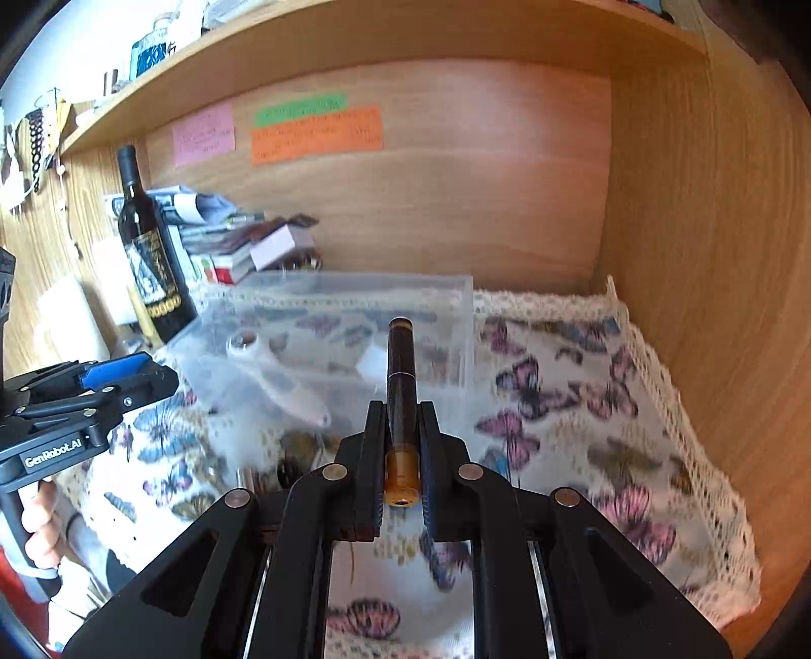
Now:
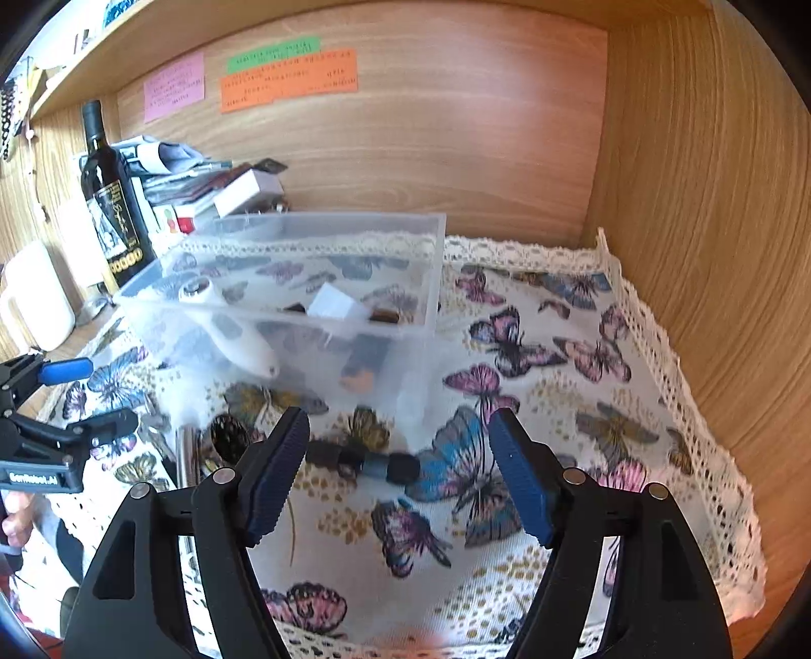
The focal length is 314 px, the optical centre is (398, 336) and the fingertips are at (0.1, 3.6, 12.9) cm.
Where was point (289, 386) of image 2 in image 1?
[340, 433]
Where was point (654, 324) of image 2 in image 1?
[658, 364]
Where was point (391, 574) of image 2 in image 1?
[437, 588]
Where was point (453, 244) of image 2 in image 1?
[477, 298]
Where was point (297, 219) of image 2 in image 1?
[332, 277]
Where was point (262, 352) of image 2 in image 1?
[315, 404]
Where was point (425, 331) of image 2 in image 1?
[460, 383]
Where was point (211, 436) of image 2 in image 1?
[277, 477]
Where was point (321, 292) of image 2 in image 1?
[366, 350]
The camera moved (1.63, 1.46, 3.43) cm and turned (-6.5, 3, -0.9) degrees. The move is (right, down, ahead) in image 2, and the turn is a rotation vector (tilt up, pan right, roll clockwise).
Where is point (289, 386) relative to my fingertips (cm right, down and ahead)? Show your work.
Match in image 1: (340, 433)
Lens distortion: too large to triangulate
Depth by eye: about 20.2 cm
Right of the camera: about -7.3 cm
Down from the camera: about 3.4 cm
From the fingertips = (right, down, depth) - fingertips = (-7.3, 3.4, 20.2) - (0.1, 3.6, 12.9) = (-7.4, -0.2, 7.3) cm
Would closing now pinch that exact spot? no
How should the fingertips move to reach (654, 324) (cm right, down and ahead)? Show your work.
Match in image 1: (658, 364)
Lens distortion: too large to triangulate
Depth by eye: about 20.7 cm
Right of the camera: about 22.5 cm
Down from the camera: about -1.0 cm
From the fingertips = (right, down, depth) - fingertips = (22.5, -1.0, 20.7) - (0.1, 3.6, 12.9) = (22.4, -4.6, 7.8) cm
Would closing now pinch that exact spot? no
